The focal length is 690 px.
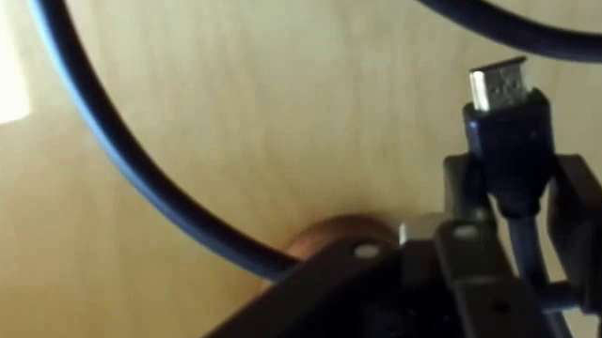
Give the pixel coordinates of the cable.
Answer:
(541, 38)

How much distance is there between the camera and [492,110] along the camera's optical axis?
15.3 centimetres

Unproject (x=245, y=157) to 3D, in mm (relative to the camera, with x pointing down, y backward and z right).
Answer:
(-4, -234, -18)

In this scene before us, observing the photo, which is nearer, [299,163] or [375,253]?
[375,253]

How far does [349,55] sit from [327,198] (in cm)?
5.4

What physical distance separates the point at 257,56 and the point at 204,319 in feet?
0.35

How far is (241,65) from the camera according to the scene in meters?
0.22

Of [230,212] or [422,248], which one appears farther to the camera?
[230,212]

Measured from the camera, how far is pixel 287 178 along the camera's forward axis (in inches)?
9.47

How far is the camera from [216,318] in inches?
10.52

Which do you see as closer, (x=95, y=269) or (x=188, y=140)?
(x=188, y=140)

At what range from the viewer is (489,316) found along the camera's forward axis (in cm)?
9.4

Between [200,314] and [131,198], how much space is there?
5.5cm

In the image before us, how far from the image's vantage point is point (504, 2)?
0.714 feet

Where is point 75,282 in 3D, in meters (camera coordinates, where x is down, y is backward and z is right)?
(0.038, -0.251, -0.075)

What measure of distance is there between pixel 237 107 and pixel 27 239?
8.1cm

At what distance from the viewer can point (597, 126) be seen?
0.25 metres

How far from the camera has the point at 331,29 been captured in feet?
0.71
